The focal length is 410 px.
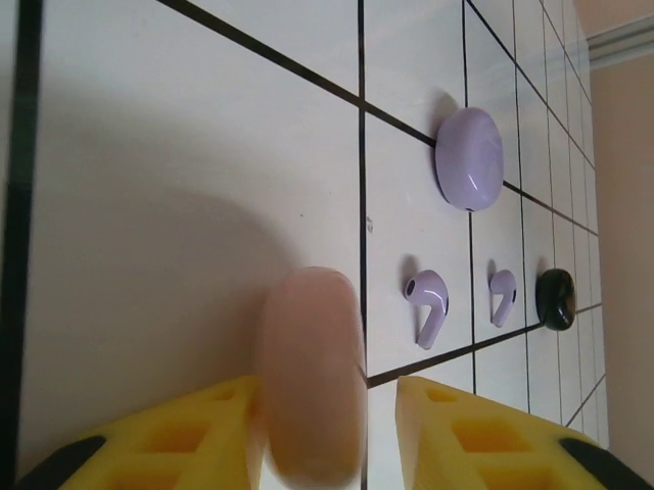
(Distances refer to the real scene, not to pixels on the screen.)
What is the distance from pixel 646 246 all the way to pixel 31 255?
0.765 metres

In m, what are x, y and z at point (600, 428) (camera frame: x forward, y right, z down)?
(0.516, 0.355, 0.234)

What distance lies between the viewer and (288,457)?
0.084 m

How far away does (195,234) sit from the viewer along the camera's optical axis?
0.093 metres

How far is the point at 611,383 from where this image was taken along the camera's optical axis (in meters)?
0.625

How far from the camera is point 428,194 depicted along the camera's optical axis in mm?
183

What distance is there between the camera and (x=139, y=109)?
0.085 m

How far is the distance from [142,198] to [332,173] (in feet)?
0.212

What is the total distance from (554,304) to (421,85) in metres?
0.211

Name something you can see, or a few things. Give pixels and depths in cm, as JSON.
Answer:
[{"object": "pale pink case", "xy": [310, 368], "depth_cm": 8.3}]

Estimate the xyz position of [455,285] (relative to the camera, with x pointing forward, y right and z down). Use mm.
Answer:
(201, 65, 19)

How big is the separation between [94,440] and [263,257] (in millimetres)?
56

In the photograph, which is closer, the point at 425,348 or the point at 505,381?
the point at 425,348

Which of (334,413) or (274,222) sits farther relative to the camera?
(274,222)

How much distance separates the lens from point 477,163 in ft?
0.600

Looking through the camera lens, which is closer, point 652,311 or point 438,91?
point 438,91

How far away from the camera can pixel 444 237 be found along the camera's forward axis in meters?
0.193

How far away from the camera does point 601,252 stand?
642 millimetres
